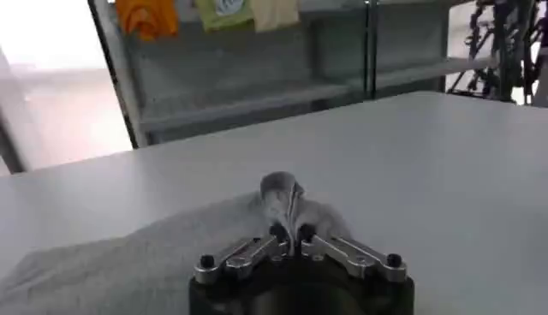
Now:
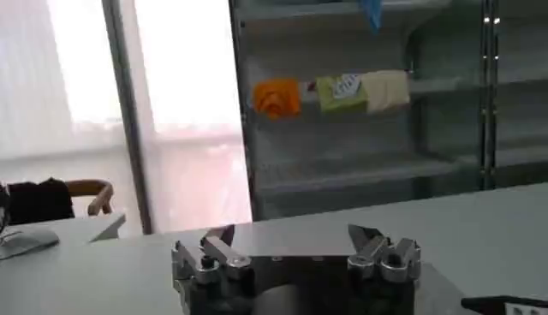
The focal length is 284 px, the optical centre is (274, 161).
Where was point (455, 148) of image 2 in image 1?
[345, 71]
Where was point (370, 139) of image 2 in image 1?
[269, 65]
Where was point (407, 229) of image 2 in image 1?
[263, 145]
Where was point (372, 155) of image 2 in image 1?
[272, 82]
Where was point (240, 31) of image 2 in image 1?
out of view
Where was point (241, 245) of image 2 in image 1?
[76, 181]
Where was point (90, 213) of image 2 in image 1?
out of view
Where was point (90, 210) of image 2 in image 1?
out of view
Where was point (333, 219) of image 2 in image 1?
[195, 143]
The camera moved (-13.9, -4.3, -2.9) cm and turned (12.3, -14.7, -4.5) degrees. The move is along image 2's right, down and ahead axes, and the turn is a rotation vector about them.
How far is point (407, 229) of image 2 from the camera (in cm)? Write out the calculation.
Same point in image 1: (263, 145)
Lens distortion: small
Without the rotation = (263, 145) rotated by (-12.3, 14.7, 4.5) degrees = (336, 209)
Disparity in x = 336 - 407 = -71 px
Pixels from centre = 336 - 274 = 62 px
Depth = (focal length · move right - pixels from centre · move ahead) / disparity = (284 · (-13.9) - 62 · (-2.9)) / (-71) = (-3947.6 - (-179.8)) / (-71) = -3767.8 / (-71) = 53.1 cm
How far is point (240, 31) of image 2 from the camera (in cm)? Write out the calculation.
Same point in image 1: out of view, so can't triangulate
Estimated depth ≈ 120.4 cm
